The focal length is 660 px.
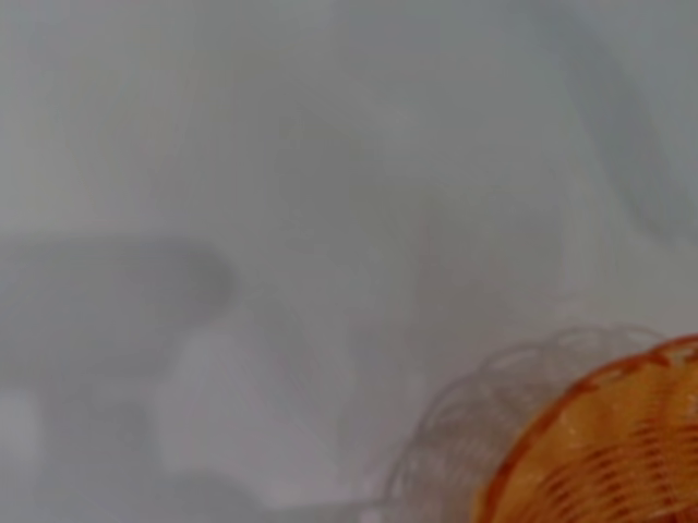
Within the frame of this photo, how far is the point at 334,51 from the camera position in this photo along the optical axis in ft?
0.92

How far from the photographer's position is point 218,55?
0.27 m

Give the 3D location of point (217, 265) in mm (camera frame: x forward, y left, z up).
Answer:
(242, 45, 0)

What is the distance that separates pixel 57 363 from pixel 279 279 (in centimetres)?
8.0

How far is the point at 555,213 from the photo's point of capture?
28.8 centimetres

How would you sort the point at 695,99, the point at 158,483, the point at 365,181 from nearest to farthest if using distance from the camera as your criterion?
the point at 158,483, the point at 365,181, the point at 695,99

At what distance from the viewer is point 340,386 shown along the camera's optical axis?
0.796ft

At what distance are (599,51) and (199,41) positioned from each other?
18.8 centimetres

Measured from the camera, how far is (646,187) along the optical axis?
1.002ft

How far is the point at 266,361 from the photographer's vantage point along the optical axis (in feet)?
0.78

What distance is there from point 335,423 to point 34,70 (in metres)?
0.17

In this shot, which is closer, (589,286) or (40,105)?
(40,105)

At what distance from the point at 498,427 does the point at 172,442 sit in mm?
121

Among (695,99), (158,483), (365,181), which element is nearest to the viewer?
(158,483)

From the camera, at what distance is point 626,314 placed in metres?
0.28

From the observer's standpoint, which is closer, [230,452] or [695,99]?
[230,452]

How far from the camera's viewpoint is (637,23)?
0.33 m

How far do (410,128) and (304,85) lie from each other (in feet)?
0.16

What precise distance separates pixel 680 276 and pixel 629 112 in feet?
0.26

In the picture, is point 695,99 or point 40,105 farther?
point 695,99

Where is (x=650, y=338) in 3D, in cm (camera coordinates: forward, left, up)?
(28.5, -13.1, -3.1)

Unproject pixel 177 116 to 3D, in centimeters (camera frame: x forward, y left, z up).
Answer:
(25.3, 6.2, 5.6)

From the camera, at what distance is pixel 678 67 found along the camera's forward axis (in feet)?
1.09
